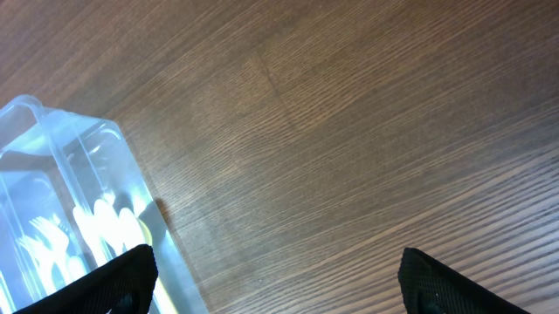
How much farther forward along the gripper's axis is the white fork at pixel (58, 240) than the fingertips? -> The white fork at pixel (58, 240) is 21.7 cm ahead.
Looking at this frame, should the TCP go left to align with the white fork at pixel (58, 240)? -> Yep.
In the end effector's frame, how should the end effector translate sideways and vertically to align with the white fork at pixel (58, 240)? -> Aligning the claw with the white fork at pixel (58, 240) in the gripper's frame takes 28.9 cm left and 18.4 cm down.
